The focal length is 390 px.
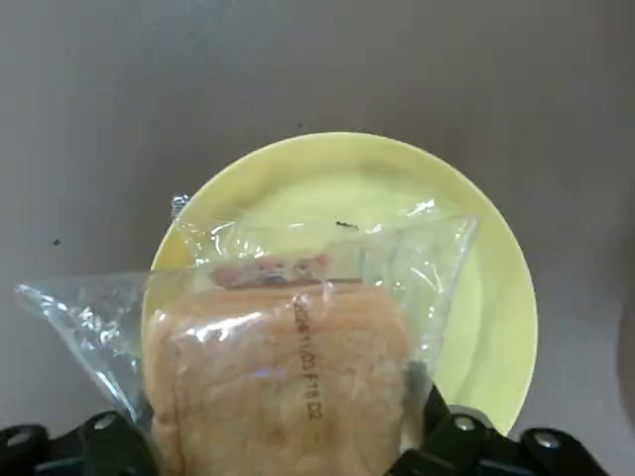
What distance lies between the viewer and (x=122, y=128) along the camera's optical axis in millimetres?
198

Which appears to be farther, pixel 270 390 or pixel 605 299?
pixel 605 299

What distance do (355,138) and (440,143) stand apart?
2.00 inches

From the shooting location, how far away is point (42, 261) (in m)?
0.199

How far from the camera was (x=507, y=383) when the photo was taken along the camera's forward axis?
186 millimetres

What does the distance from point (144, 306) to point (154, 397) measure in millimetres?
86

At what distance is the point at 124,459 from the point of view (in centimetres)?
7.6

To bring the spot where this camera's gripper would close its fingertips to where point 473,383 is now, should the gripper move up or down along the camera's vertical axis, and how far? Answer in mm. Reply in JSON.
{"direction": "down", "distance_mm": 20}

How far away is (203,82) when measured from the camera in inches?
7.79

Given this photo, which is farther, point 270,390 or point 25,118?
point 25,118

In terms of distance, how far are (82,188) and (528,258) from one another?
0.235 metres

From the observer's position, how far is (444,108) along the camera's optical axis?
0.652ft

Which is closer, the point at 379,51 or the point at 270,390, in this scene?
the point at 270,390

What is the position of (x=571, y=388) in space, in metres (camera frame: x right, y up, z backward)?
(0.133, -0.076, -0.201)

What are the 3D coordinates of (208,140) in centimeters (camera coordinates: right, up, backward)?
(-5.7, 5.3, -19.8)

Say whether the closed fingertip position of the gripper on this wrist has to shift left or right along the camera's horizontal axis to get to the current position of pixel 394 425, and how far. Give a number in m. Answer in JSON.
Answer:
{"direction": "right", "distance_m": 0.031}

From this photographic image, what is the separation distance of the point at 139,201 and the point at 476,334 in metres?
0.186

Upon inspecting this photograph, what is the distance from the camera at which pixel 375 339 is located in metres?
0.118

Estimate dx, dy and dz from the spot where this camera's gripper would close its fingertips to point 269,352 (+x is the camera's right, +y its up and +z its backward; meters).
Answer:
(-0.006, 0.019, 0.043)

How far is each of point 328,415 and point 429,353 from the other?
9.5cm

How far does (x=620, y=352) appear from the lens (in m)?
0.201

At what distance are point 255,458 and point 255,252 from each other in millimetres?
102

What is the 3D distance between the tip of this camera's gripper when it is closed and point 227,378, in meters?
0.049

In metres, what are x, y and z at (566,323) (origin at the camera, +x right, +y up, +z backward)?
(0.130, -0.042, -0.201)

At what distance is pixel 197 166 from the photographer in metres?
0.199
